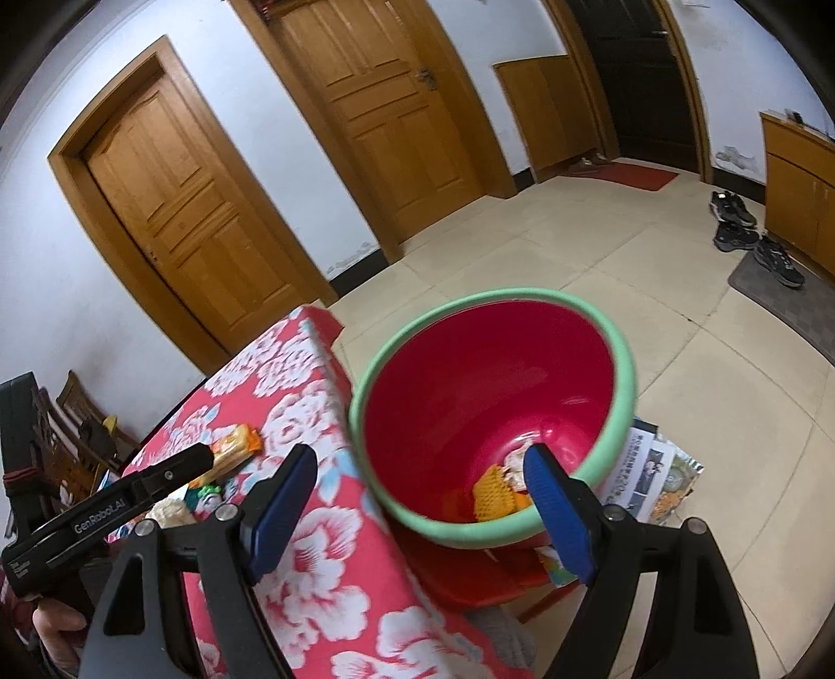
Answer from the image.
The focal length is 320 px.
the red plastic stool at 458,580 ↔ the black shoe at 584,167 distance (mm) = 2465
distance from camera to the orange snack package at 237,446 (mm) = 259
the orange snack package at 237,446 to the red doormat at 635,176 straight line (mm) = 2320
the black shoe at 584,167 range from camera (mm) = 1740
